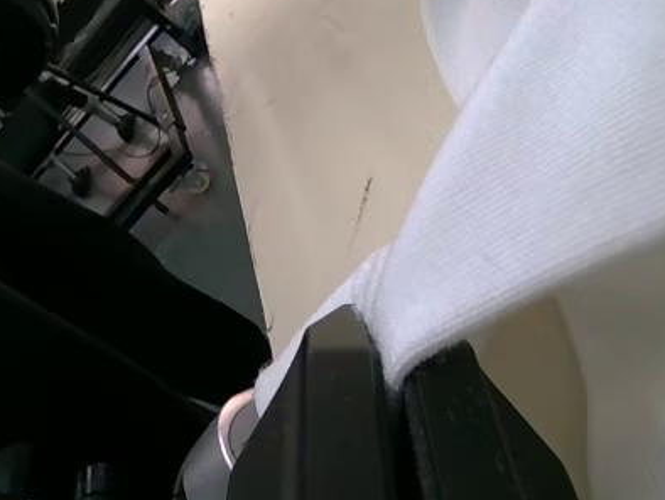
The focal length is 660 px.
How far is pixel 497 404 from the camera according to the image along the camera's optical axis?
6.9cm

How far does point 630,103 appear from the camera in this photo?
2.81 inches

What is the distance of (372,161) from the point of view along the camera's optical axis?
0.196m

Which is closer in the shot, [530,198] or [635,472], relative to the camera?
[530,198]

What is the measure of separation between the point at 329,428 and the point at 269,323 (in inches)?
5.13

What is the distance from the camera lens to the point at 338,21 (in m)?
0.245

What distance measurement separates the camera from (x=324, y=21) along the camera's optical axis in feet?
0.827

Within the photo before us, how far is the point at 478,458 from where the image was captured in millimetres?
63

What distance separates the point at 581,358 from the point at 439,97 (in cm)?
9.8

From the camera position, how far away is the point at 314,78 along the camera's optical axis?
0.238m

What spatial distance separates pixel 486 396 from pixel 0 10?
22.9 centimetres

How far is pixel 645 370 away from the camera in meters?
0.108

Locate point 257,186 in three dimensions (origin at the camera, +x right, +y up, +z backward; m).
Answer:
(-0.026, 0.022, -0.231)

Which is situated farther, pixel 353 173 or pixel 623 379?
pixel 353 173

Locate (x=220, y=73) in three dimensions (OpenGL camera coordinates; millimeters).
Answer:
(-51, 79, -296)

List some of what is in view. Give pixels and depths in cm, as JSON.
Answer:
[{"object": "white sock", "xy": [657, 125], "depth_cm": 7.1}]

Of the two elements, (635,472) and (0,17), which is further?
(0,17)
